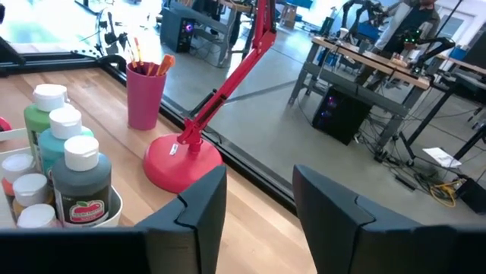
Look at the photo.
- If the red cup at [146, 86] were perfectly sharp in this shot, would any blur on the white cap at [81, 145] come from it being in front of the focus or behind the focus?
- in front of the focus
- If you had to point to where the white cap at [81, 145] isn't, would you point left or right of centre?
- right
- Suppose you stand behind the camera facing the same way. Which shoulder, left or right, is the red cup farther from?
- right
